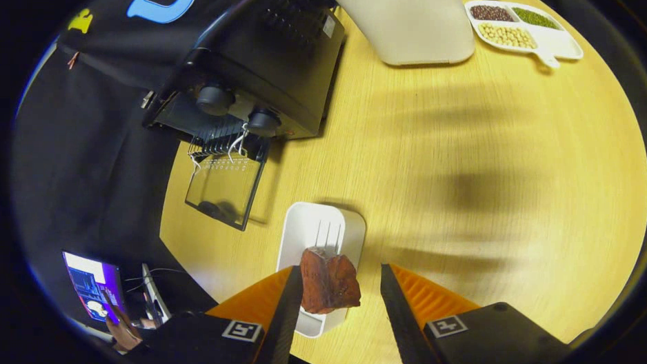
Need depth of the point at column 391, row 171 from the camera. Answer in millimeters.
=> The depth is 218 millimeters.
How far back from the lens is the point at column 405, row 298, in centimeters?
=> Roughly 9.5 centimeters from the viewpoint.
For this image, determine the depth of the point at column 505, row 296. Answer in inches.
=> 4.8 inches.
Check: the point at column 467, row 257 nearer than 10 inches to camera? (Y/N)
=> Y
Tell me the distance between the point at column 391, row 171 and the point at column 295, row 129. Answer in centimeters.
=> About 12.5 centimeters apart.
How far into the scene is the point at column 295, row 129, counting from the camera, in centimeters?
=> 26.1 centimeters.
